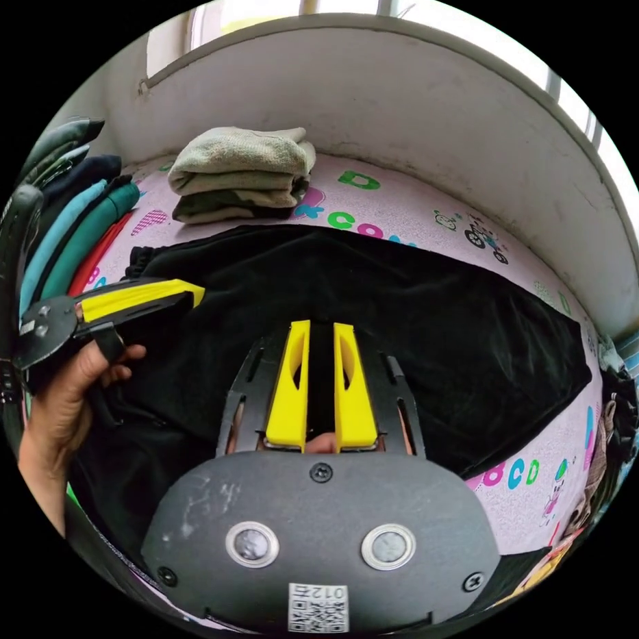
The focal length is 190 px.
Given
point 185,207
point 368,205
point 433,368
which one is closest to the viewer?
point 433,368

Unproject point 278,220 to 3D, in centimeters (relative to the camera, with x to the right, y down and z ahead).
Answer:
(-7.2, -17.2, 30.9)

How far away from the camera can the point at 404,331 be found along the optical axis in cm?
21.4

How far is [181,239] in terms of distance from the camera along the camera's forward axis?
0.935 ft

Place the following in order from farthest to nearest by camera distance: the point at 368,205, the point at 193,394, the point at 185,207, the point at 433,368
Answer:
the point at 368,205, the point at 185,207, the point at 433,368, the point at 193,394

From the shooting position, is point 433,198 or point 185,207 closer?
point 185,207

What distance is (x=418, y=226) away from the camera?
33.6cm

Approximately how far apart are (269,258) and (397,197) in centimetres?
35.7

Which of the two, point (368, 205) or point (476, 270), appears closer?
point (476, 270)

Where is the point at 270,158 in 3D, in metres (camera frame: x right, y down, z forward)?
(-0.072, -0.233, 0.219)

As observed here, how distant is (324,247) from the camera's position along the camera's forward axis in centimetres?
25.1

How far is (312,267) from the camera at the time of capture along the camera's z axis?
23.8 cm

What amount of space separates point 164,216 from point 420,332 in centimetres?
55.4

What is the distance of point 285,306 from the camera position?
0.701ft

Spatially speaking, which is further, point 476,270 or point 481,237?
point 481,237

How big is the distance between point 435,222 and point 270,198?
13.71 inches

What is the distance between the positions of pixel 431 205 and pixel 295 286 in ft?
1.424

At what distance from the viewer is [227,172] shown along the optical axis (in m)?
0.235

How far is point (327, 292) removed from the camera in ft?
0.746

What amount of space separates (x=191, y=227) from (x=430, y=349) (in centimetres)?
44.3

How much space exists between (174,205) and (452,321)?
0.609 meters

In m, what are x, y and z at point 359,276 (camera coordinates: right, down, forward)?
(0.052, -0.055, 0.242)

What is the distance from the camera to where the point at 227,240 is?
0.219 meters
